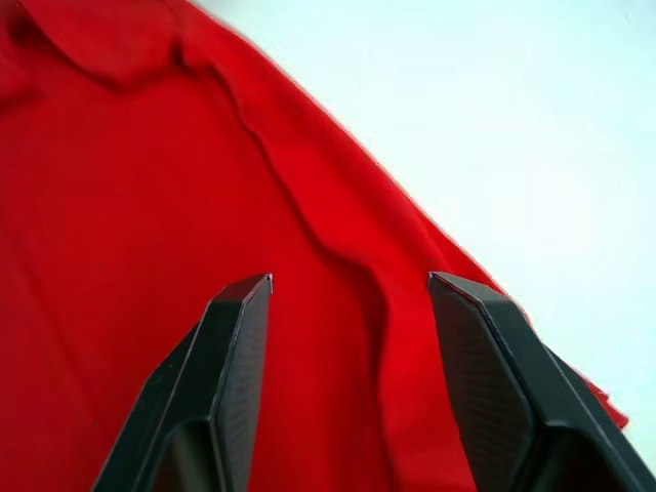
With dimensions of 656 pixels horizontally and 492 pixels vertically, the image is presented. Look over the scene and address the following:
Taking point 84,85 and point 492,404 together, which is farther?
point 84,85

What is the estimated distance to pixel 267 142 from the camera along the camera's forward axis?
20.9cm

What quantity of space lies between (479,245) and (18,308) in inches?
7.52

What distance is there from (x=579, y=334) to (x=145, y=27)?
10.79 inches

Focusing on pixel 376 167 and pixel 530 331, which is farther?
pixel 376 167

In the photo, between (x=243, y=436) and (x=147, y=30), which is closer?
(x=243, y=436)

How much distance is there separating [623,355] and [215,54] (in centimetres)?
25.4

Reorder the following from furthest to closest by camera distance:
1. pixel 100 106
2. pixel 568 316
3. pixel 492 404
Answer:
pixel 100 106 > pixel 568 316 > pixel 492 404

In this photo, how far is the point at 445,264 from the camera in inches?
6.64

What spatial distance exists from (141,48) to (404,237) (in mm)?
186

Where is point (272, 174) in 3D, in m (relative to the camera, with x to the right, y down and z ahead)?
(-0.027, -0.033, 0.200)

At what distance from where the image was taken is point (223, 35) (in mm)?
249

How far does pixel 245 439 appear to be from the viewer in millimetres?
71

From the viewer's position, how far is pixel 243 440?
0.070 meters

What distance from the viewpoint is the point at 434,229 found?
189 mm

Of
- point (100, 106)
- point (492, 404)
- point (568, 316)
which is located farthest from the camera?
point (100, 106)

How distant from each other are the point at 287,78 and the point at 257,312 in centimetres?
20.7

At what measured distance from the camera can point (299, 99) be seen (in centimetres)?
24.0

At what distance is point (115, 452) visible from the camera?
5.4 centimetres

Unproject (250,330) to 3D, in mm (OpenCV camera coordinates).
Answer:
(-14, 17, 77)

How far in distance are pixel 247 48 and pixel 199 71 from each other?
1.37 inches

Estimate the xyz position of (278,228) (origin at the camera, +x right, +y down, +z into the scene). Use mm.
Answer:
(-22, -6, 185)

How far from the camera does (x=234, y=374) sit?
0.066 m
